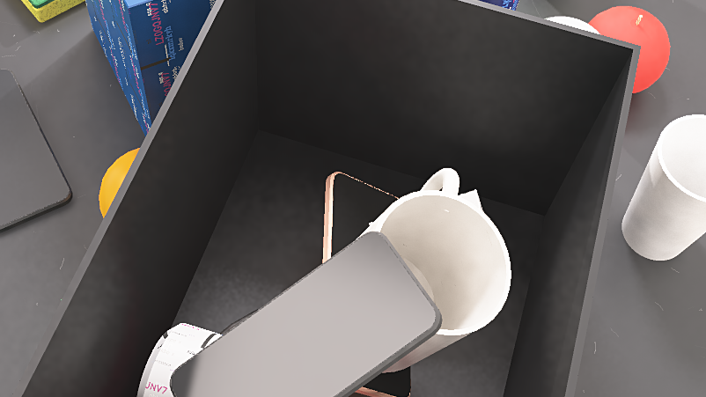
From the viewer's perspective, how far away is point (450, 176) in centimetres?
57.0

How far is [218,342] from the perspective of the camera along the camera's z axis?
0.510m

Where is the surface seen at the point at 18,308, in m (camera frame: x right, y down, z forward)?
(-0.253, 0.083, 0.693)

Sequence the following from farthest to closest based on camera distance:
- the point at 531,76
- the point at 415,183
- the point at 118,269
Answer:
the point at 415,183 > the point at 531,76 > the point at 118,269

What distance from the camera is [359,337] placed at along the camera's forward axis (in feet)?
1.594

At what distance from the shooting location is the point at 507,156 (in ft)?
2.327

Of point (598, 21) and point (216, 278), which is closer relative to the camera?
point (216, 278)

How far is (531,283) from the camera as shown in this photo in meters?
0.719

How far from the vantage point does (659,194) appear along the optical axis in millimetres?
679

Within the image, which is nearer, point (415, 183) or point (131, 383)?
point (131, 383)

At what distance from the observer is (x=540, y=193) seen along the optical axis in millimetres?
738

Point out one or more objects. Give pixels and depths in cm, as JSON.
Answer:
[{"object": "phone", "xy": [312, 340], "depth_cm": 49.4}, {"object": "cup", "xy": [669, 205], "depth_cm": 67.6}]

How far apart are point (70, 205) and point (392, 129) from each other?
0.265 metres

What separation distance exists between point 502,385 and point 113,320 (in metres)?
0.298

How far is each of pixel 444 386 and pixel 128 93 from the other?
35.1cm

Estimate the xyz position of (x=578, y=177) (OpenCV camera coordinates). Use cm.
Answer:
(15.6, -1.5, 64.0)

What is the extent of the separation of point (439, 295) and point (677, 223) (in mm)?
199

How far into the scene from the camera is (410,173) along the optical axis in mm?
771
